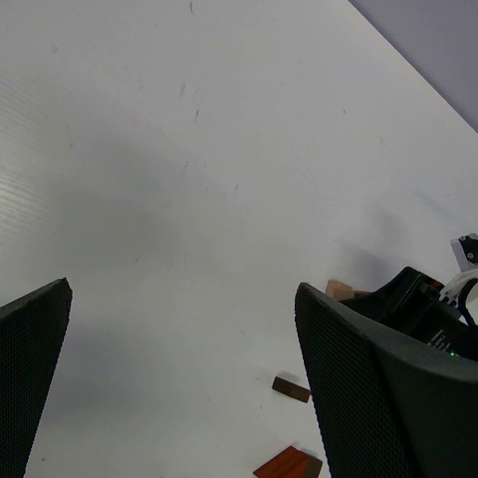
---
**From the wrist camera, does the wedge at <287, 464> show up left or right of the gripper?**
Horizontally, the wedge at <287, 464> is offset from the gripper to the right.

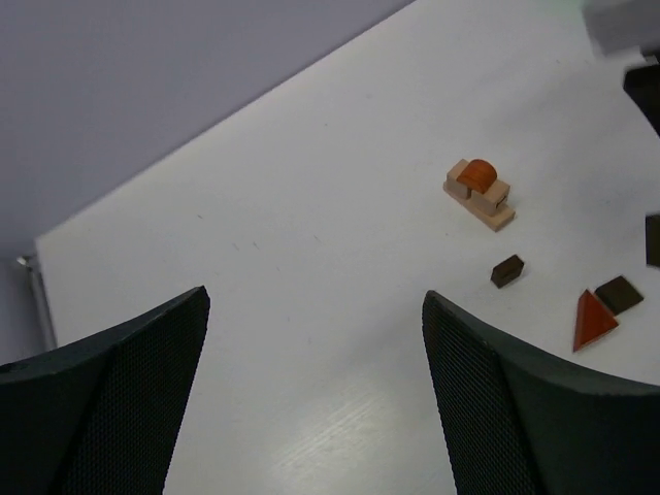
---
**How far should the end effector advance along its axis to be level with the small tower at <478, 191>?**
Along the gripper's pointing direction, the small tower at <478, 191> lies ahead of the fingertips by 259 millimeters.

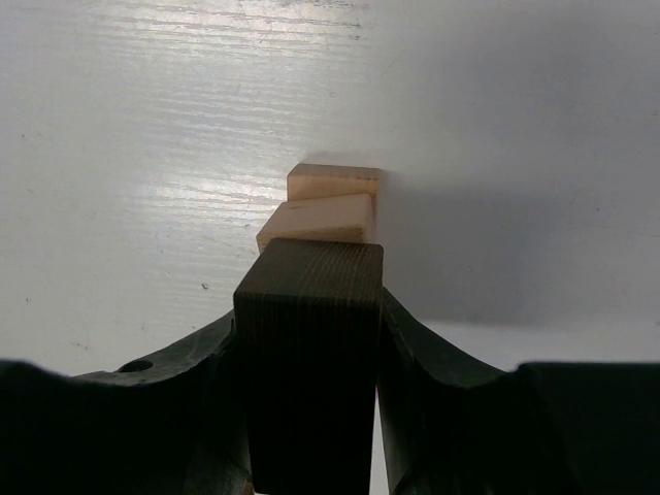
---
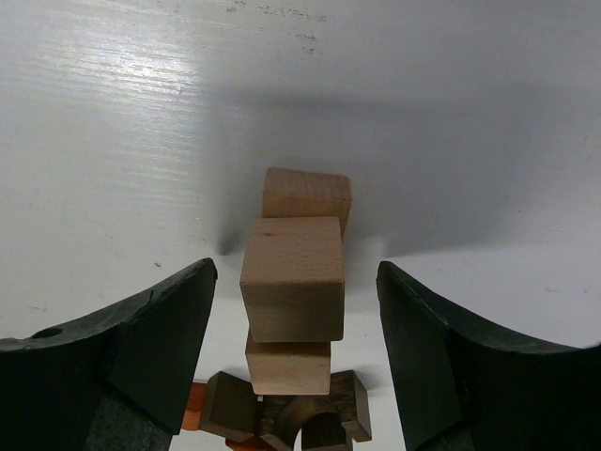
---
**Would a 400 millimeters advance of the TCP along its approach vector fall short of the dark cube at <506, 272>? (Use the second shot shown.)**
no

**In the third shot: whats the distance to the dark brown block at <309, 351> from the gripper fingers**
From the end effector fingertips to the dark brown block at <309, 351> it is 67 millimeters.

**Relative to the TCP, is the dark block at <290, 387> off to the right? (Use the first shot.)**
yes

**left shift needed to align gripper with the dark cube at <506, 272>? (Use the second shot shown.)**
no

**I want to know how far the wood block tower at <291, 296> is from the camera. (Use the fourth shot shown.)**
The wood block tower at <291, 296> sits 106 millimeters from the camera.

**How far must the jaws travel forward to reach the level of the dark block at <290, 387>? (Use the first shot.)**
Moving straight along its axis, the tool tip reaches the level of the dark block at <290, 387> after 74 millimeters.

